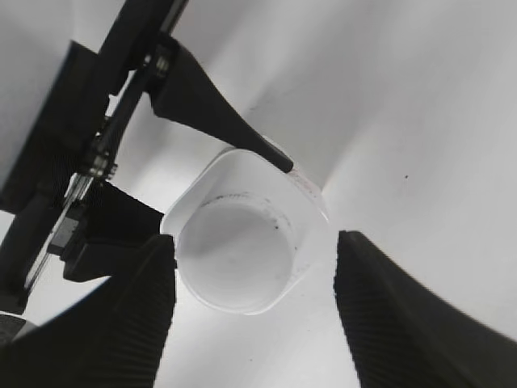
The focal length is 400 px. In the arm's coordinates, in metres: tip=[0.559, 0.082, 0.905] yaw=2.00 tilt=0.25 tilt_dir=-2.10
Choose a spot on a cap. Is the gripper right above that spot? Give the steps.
Cap: at (233, 254)
Spot straight below the gripper: (259, 251)
Gap right in the picture ≈ -0.009 m
Gap up in the picture ≈ -0.001 m
Picture right, in the arm's axes = (cos(yaw), sin(yaw)) = (cos(2.00), sin(2.00)) = (-0.416, 0.909)
Picture up, in the arm's axes = (-sin(yaw), cos(yaw)) = (-0.909, -0.416)
Move = gap right × picture right + gap up × picture up = -0.009 × (-0.416, 0.909) + (-0.001) × (-0.909, -0.416) = (0.005, -0.008) m
Goal = tip + move = (0.559, 0.082) + (0.005, -0.008) = (0.564, 0.074) m
Distance to move = √(0.005² + (-0.008)²) = 0.009 m
Lined up (within 0.02 m)? 0.009 < 0.02, so yes
